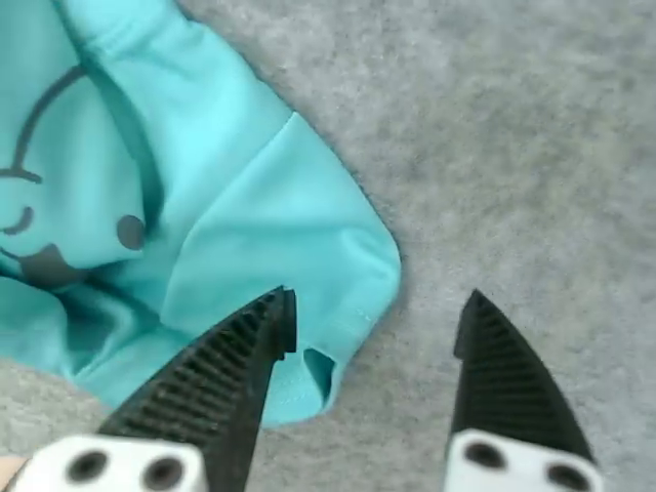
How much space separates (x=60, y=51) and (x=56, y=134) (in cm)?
2.3

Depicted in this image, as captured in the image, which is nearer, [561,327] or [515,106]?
[515,106]

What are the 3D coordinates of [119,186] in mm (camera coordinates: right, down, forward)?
(-59, -16, 136)

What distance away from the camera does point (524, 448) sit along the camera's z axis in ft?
0.251

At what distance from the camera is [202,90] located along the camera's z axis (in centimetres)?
13.6

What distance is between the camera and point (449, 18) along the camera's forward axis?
13.0 cm

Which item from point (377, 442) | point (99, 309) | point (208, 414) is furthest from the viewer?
point (377, 442)

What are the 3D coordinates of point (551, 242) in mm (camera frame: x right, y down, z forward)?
(76, 1, 154)

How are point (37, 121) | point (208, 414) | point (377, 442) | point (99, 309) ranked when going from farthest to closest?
point (377, 442) > point (99, 309) > point (37, 121) > point (208, 414)

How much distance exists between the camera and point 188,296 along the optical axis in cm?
16.4

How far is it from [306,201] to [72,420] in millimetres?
152

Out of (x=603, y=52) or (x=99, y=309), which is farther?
(x=99, y=309)

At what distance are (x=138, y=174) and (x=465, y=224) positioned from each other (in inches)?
4.14

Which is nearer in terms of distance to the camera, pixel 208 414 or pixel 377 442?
pixel 208 414

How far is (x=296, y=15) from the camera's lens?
0.434ft

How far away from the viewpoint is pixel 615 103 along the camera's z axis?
0.442 ft

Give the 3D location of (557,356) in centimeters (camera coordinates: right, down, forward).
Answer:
(8.7, 4.3, 17.3)

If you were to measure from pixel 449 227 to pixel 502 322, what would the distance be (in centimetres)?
4.7

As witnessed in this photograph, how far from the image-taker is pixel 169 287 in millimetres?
162

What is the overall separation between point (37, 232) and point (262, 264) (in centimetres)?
6.6

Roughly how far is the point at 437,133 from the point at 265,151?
53 millimetres

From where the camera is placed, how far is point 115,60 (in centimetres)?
13.5

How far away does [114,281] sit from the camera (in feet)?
0.535
